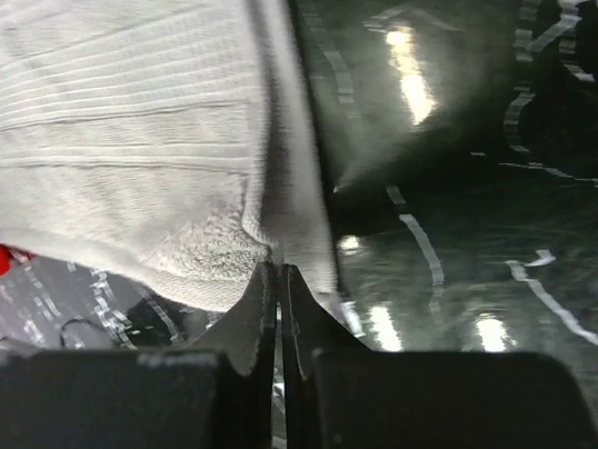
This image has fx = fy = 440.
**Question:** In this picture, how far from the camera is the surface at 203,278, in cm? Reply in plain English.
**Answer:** From the lens, the surface at 203,278 is about 20.2 cm away.

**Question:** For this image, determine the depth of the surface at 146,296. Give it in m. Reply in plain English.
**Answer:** From the viewpoint of this photo, the surface at 146,296 is 0.270 m away.

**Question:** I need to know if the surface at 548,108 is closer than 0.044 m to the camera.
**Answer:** no

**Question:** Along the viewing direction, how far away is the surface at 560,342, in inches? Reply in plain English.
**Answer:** In camera coordinates, the surface at 560,342 has a depth of 5.0 in.

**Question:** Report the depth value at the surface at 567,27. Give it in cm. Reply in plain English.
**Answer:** The surface at 567,27 sits 8.8 cm from the camera.

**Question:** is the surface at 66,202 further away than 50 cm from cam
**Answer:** no

